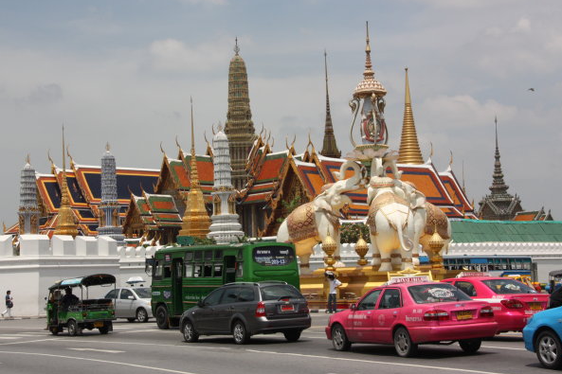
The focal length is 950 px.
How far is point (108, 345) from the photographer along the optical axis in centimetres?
1969

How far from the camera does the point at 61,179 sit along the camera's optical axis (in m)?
76.6

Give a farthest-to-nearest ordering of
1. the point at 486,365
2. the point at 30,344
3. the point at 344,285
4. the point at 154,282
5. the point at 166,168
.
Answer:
the point at 166,168, the point at 344,285, the point at 154,282, the point at 30,344, the point at 486,365

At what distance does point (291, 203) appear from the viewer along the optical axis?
59560mm

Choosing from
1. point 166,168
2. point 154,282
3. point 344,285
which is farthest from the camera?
point 166,168

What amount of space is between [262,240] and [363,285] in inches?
677

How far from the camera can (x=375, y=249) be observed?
3043 cm

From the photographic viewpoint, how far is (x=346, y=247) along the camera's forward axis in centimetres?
4183

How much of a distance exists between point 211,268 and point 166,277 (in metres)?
2.19

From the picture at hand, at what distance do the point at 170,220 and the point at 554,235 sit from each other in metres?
27.4

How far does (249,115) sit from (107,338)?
53178mm

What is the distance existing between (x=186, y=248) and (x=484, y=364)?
1316 cm

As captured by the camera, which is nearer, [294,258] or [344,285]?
[294,258]

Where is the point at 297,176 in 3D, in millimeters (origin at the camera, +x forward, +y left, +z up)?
(59811, -1019, 659)

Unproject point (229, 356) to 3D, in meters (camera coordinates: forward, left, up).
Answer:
(15.88, 0.86, -2.85)

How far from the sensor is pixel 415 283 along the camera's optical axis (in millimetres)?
14922

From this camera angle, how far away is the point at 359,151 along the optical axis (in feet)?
109

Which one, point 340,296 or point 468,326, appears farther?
point 340,296

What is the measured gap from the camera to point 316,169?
6000cm

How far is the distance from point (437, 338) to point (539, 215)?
63.7 metres

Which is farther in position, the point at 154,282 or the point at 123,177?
the point at 123,177

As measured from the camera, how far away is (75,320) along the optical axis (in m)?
23.4

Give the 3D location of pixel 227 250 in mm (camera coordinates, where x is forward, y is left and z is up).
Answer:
(23564, 1322, -1582)
